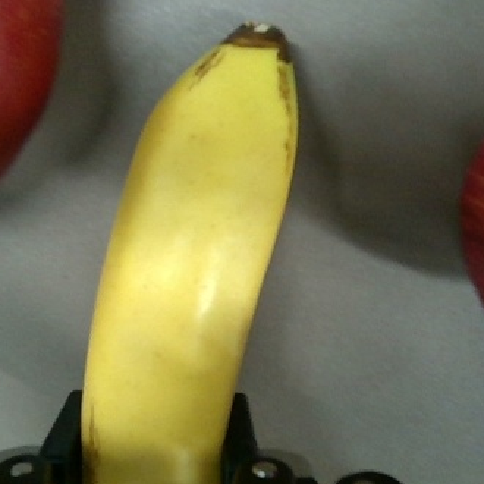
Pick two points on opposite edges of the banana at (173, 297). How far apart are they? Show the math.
True size: about 3.4 cm
Edges: (101, 282), (253, 314)
Apparent size = sqrt((253 - 101)^2 + (314 - 282)^2) = 155 px
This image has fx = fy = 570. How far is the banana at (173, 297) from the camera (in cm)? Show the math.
Distance = focal length * true size / apparent size = 570 * 3.4 / 155 = 12.5 cm
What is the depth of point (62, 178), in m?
0.15
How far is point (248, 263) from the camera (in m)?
0.12
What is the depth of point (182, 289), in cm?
11.7
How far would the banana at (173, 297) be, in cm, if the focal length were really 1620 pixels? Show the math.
Distance = focal length * true size / apparent size = 1620 * 3.4 / 155 = 35.5 cm
